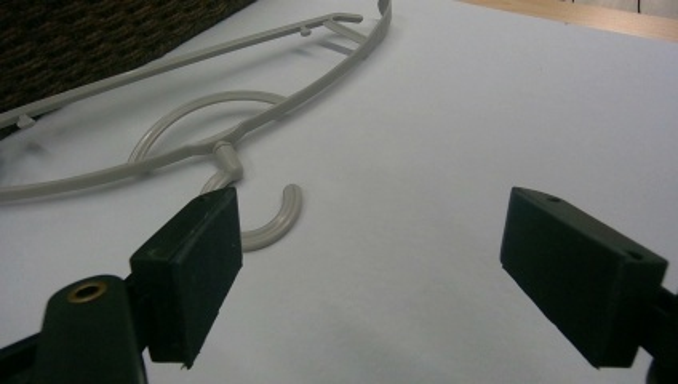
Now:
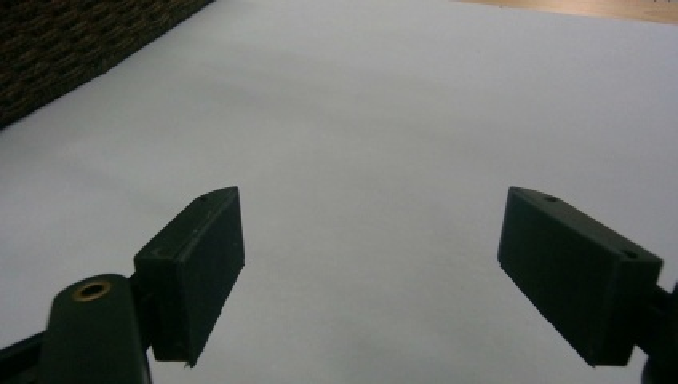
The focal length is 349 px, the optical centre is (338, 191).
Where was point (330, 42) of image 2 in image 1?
[384, 45]
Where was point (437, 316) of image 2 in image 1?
[487, 339]
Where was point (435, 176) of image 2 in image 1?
[489, 194]
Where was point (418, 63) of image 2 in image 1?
[474, 74]
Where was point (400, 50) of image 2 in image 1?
[456, 59]
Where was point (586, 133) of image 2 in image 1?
[652, 165]
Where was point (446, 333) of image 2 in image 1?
[496, 359]
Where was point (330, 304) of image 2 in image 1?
[377, 315]
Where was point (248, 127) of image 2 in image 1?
[300, 124]
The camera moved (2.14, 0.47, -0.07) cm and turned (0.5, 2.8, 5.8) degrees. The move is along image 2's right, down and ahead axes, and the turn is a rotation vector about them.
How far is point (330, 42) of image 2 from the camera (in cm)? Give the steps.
Same point in image 1: (384, 45)
Lens distortion: small
With the camera's turn undone = (384, 45) rotated by (-0.5, -2.8, -5.8) degrees = (352, 46)
Shift in x = 352 - 330 = 22 px
Pixels from centre = 352 - 338 = 14 px
Depth = (focal length × move right - pixels from centre × move ahead) / shift = (349 × 2.14 - 14 × (-0.07)) / 22 = (746.86 - (-0.98)) / 22 = 747.84 / 22 = 34.0 cm
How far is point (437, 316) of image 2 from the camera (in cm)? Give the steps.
Same point in image 1: (487, 339)
Lens distortion: small
With the camera's turn undone = (487, 339) rotated by (-0.5, -2.8, -5.8) degrees = (482, 325)
Shift in x = 482 - 437 = 45 px
Pixels from centre = 482 - 338 = 144 px
Depth = (focal length × move right - pixels from centre × move ahead) / shift = (349 × 2.14 - 144 × (-0.07)) / 45 = (746.86 - (-10.08)) / 45 = 756.94 / 45 = 16.8 cm
